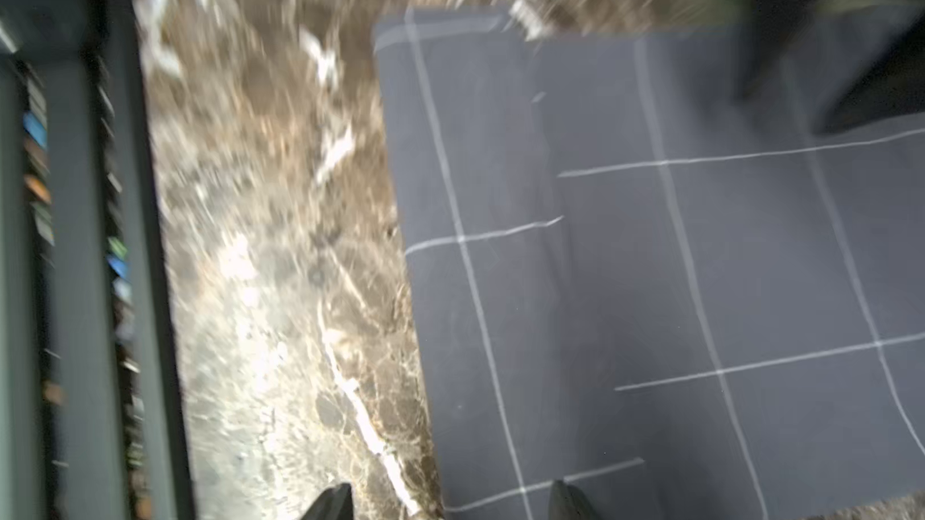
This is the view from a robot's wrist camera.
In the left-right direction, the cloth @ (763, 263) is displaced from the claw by 15.0 centimetres right.
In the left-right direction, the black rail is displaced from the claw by 14.2 centimetres left.
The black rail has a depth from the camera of 15.6 centimetres.
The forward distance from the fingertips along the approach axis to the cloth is 10.5 centimetres.
